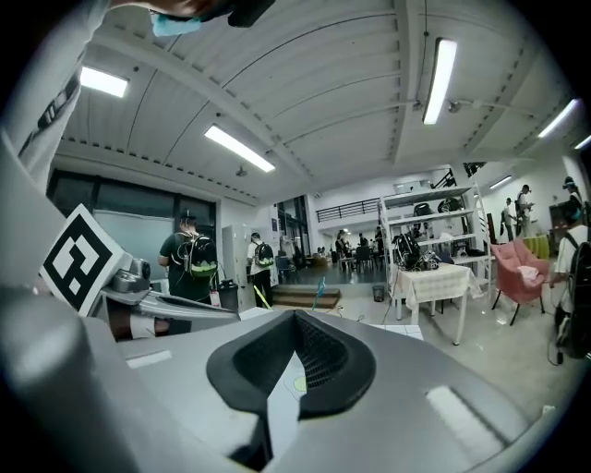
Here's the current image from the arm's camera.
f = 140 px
### Of the two, the surface at (247, 226) and the surface at (270, 158), which is closest to the camera?
The closer one is the surface at (270, 158).

### Determine whether the surface at (376, 281) or the surface at (404, 199) is closer to the camera.
The surface at (404, 199) sits closer.

### What's the distance from my viewpoint to the surface at (388, 165) (meters)?
2.5 m.

### So is the surface at (340, 180) further from the camera than 2 m, would you say? Yes or no?
yes

